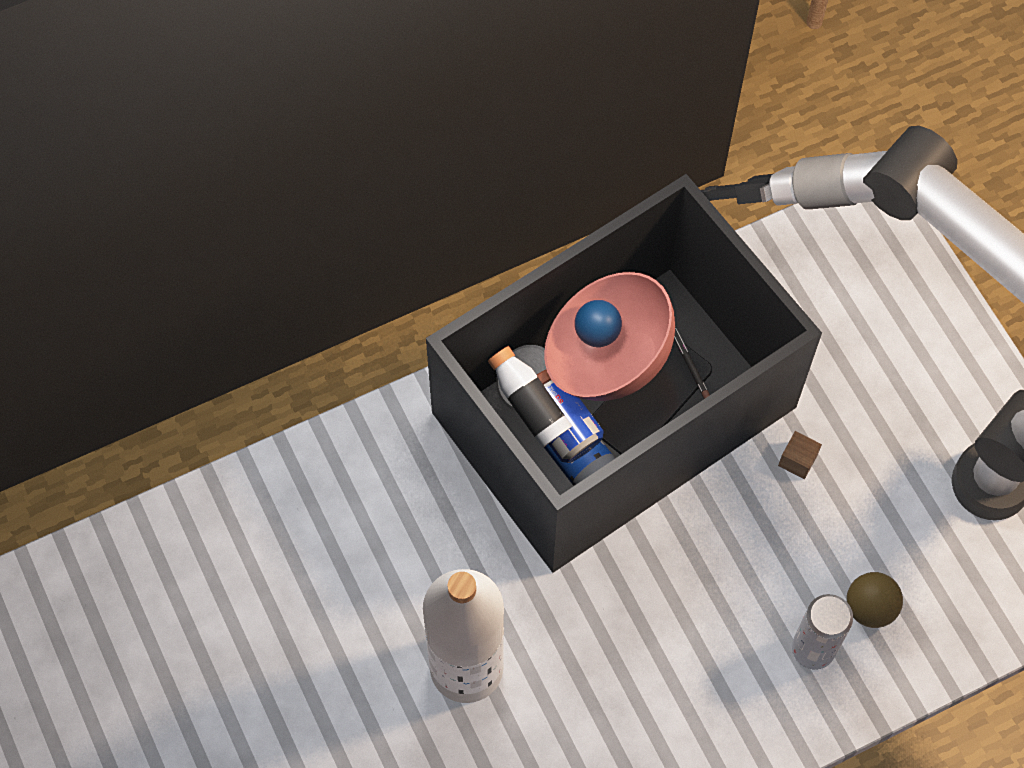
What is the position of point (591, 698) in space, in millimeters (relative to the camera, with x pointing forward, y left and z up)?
(2333, -94, -373)

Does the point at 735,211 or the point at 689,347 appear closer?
the point at 689,347

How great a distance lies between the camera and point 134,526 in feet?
7.93

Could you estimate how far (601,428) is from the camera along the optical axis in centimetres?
232.9

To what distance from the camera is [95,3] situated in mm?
2174

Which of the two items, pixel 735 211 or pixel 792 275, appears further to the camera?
pixel 735 211

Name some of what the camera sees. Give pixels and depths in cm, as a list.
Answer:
- ball (875, 599): 231.7 cm
- bottle (464, 635): 210.7 cm

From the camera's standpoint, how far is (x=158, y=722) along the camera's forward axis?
2.32 metres

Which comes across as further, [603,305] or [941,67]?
[941,67]

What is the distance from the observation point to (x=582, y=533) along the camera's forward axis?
2336 millimetres

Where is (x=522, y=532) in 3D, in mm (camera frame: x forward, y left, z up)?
(2415, -13, -182)

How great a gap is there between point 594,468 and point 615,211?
3.115ft

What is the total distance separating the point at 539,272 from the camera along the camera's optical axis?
2.32 m

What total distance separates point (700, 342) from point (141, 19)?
806mm

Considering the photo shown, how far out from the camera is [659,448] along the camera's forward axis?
2251 mm

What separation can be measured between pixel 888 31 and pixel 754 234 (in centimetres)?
101.4

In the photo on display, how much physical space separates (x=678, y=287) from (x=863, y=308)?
0.788ft

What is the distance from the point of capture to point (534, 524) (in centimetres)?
233.4
